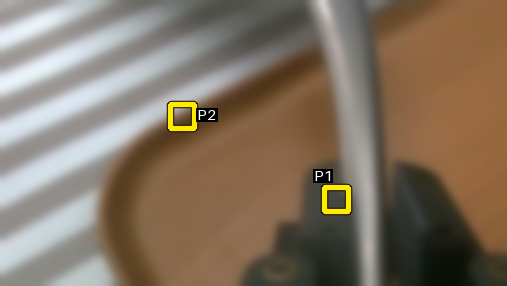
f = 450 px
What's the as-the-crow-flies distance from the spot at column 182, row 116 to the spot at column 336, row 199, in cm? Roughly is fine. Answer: Approximately 9 cm.
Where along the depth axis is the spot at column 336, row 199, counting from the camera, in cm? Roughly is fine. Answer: Estimated at 8 cm.
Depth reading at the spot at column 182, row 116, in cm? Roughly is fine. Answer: Approximately 17 cm.
